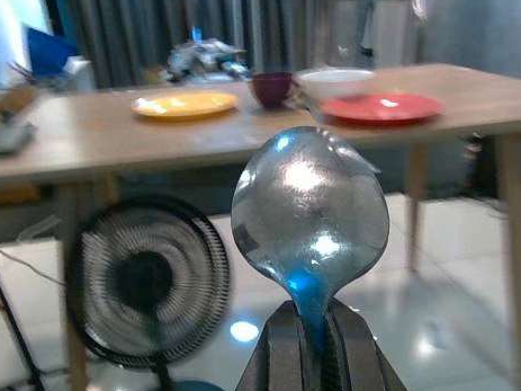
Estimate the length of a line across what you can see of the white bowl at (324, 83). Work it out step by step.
Physical span: about 14.5 cm
Edges: (298, 83), (370, 83)
Span in pixels = 370 - 298 = 72 px
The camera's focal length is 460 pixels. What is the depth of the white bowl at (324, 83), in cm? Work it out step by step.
Distance = focal length * physical span / span in pixels = 460 * 14.5 / 72 = 92.6 cm
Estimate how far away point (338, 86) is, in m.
0.879
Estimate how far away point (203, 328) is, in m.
0.826
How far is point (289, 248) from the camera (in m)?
0.119
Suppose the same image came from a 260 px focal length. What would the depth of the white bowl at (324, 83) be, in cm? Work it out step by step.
Distance = focal length * physical span / span in pixels = 260 * 14.5 / 72 = 52.4 cm
